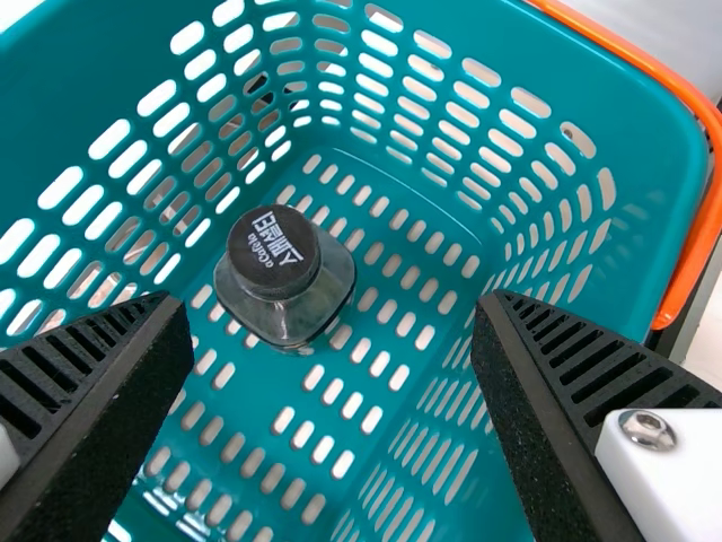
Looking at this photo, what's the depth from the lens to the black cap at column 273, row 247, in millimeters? 187
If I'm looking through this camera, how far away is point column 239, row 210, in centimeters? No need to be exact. 36
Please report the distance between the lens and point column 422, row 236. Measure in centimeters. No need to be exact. 37
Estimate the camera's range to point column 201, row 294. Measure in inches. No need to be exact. 14
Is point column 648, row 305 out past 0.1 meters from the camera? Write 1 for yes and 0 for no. 1
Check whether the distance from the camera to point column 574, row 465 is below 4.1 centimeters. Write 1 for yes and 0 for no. 0
